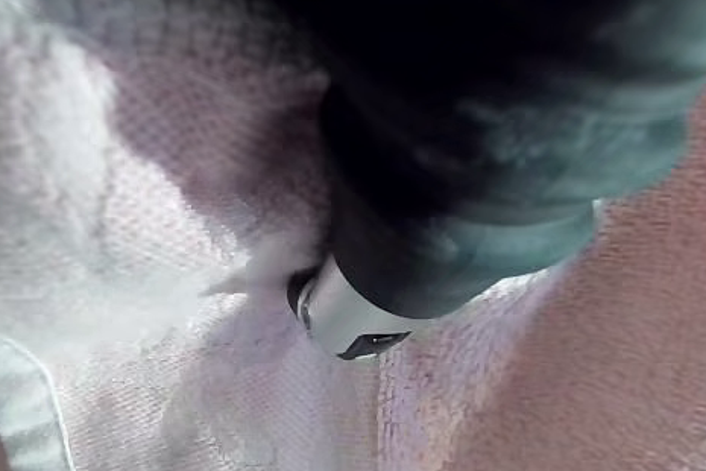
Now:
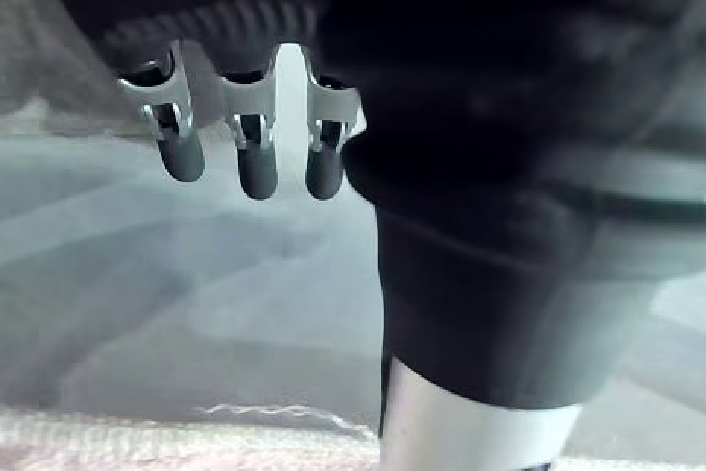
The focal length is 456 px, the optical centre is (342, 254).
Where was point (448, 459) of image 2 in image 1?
moved
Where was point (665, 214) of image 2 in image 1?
moved
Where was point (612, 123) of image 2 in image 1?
on the gripper
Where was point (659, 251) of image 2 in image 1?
moved
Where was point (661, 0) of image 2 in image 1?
on the gripper
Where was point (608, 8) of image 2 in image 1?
on the gripper
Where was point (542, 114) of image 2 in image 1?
on the gripper
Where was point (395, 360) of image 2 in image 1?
on the gripper
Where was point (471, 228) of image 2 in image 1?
on the gripper
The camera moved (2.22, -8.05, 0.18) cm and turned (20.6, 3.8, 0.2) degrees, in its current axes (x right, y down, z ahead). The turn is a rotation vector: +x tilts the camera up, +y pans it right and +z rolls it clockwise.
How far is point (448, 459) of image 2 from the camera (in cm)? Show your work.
Same point in image 1: it moved, so can't triangulate
Estimated depth ~ 7.2 cm
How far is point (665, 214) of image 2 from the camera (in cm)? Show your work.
Same point in image 1: it moved, so can't triangulate
Estimated depth ~ 5.7 cm
